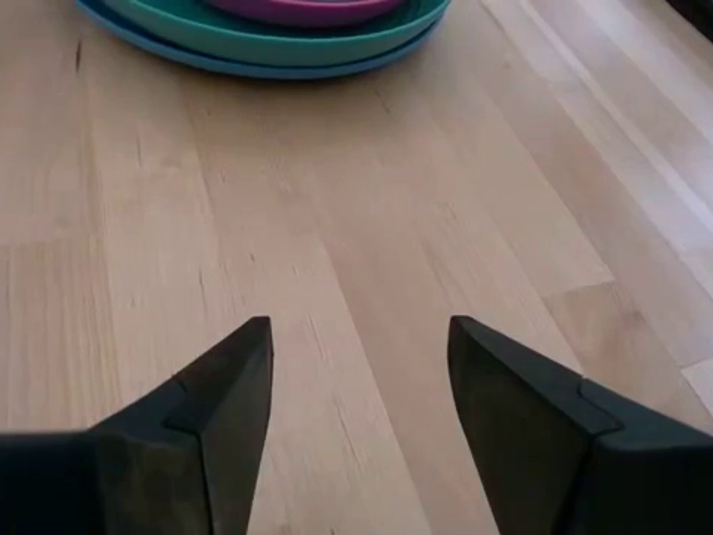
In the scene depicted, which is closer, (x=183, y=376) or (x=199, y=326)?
(x=183, y=376)

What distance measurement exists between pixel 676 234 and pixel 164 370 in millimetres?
275

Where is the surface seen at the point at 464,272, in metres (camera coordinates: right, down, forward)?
(0.050, 0.002, 0.232)

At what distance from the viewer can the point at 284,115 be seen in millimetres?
263

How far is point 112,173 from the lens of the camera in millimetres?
217

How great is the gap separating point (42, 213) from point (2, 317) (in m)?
0.050

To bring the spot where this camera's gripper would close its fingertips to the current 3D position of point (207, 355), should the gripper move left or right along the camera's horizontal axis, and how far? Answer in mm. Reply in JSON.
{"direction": "left", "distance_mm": 27}

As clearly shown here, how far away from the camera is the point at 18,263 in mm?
183

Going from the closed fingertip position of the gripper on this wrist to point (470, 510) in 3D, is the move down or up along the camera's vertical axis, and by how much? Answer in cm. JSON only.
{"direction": "down", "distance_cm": 6.7}

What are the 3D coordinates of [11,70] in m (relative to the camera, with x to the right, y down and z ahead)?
(-0.182, -0.104, 0.237)

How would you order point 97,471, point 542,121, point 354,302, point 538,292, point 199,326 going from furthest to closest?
point 542,121, point 538,292, point 354,302, point 199,326, point 97,471

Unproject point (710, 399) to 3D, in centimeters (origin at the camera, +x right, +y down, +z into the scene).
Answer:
(15.6, 5.8, 22.6)

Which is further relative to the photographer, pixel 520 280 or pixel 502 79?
pixel 502 79

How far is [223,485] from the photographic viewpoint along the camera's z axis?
6.7 cm

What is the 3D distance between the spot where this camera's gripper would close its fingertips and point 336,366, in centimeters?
8.5

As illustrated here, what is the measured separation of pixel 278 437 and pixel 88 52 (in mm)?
235

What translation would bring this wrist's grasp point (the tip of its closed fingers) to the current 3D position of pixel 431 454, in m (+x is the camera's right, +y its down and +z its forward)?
(0.027, 0.050, 0.073)

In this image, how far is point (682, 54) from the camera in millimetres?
397

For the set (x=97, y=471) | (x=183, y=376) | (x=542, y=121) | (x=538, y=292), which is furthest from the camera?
(x=542, y=121)

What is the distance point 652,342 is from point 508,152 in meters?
0.124

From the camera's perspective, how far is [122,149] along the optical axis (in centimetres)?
22.6

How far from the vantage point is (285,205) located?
23.0cm

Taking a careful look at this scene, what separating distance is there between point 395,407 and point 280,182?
120 mm

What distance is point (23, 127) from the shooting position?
0.720 ft

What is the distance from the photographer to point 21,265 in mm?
183

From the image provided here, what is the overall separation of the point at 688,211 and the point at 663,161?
0.040 metres
